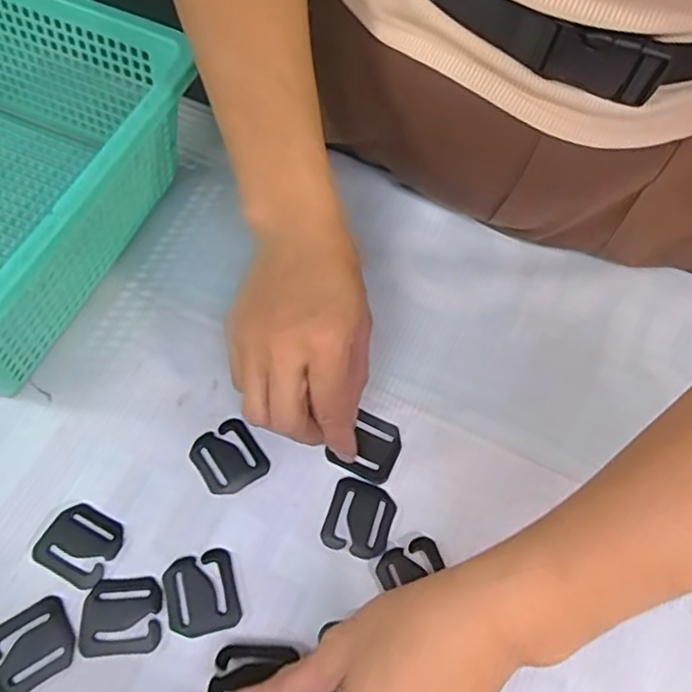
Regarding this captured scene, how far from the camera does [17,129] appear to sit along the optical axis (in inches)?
17.61

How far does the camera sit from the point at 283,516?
13.22 inches

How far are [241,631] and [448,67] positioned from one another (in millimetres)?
292

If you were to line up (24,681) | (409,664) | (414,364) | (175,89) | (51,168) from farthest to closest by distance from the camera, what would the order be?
1. (51,168)
2. (414,364)
3. (175,89)
4. (24,681)
5. (409,664)

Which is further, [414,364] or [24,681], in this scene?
[414,364]

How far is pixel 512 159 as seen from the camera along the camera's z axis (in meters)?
0.32

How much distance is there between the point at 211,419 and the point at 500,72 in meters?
0.24

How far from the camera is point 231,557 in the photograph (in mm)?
325

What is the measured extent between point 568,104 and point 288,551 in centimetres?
25.9

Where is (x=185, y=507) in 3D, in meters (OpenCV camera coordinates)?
(-0.087, 0.088, 0.335)

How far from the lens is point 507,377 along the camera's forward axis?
0.38 meters

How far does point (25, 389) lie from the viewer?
35.8 cm

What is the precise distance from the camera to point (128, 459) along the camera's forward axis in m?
0.35

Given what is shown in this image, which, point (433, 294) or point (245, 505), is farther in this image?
point (433, 294)

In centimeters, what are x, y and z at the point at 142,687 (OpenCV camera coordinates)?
(-9.7, 16.3, 29.6)

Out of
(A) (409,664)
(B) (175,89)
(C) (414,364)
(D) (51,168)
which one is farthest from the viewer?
(D) (51,168)

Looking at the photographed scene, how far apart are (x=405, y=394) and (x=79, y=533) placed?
194mm

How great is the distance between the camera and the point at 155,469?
34.5 centimetres

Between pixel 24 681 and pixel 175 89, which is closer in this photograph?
pixel 24 681

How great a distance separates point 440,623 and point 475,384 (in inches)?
6.86

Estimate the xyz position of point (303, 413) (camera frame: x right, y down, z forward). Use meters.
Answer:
(-0.022, 0.034, 0.316)

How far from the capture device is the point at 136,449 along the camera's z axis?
34.9cm

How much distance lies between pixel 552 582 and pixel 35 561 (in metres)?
0.26
